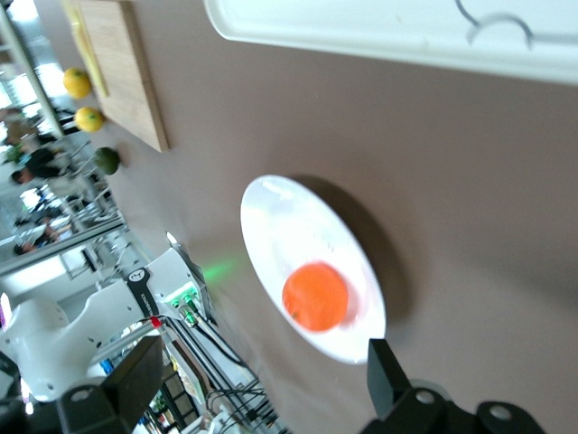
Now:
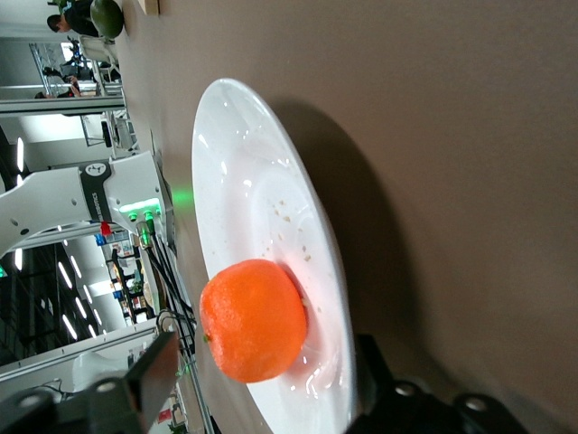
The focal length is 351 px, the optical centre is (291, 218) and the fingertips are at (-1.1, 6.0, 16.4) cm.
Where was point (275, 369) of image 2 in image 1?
[336, 318]
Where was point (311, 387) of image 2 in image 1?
[356, 319]
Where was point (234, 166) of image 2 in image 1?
[272, 220]
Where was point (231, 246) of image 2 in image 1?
[282, 270]
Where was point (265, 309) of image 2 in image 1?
[322, 284]
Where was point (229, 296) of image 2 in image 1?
[301, 285]
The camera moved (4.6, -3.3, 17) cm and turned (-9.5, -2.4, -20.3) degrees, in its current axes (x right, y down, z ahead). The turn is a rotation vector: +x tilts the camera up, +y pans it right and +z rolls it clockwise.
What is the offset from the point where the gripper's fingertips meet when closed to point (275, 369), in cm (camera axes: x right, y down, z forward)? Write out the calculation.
Match in image 1: (336, 318)
Lens distortion: small
With the camera's turn undone = (336, 318) rotated by (9.5, 2.4, 20.3) degrees = (322, 270)
Shift in y = 270 − 369 = -99 px
Pixels from centre = 270 − 218 = 52 px
Depth = (focal length × move down − pixels from centre × move ahead) ÷ shift = (351 × (-3.3) − 52 × 17) ÷ (-99) = (-1158.3 − 884) ÷ (-99) = -2042.3 ÷ (-99) = 20.6 cm
Right of the camera = (x − centre x) × depth ÷ focal length = (275 − 291) × 20.6 ÷ 351 = -0.9 cm
Down from the camera = (y − centre y) × depth ÷ focal length = (369 − 218) × 20.6 ÷ 351 = 8.9 cm
From the fingertips = (right, down, depth) − fingertips = (-0.9, 8.9, 20.6) − (-1.1, 6.0, 16.4) = (0.2, 2.9, 4.2) cm
Between the fingers? no
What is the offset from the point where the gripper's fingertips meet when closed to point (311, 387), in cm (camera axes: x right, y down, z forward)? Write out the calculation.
Match in image 1: (356, 319)
Lens distortion: small
With the camera's turn undone = (356, 319) rotated by (9.5, 2.4, 20.3) degrees = (340, 278)
Shift in y = 278 − 387 = -109 px
Pixels from centre = 278 − 218 = 60 px
Depth = (focal length × move down − pixels from centre × move ahead) ÷ shift = (351 × (-3.3) − 60 × 17) ÷ (-109) = (-1158.3 − 1020) ÷ (-109) = -2178.3 ÷ (-109) = 20.0 cm
Right of the camera = (x − centre x) × depth ÷ focal length = (311 − 291) × 20.0 ÷ 351 = 1.1 cm
Down from the camera = (y − centre y) × depth ÷ focal length = (387 − 218) × 20.0 ÷ 351 = 9.6 cm
From the fingertips = (right, down, depth) − fingertips = (1.1, 9.6, 20.0) − (-1.1, 6.0, 16.4) = (2.2, 3.6, 3.6) cm
Between the fingers? no
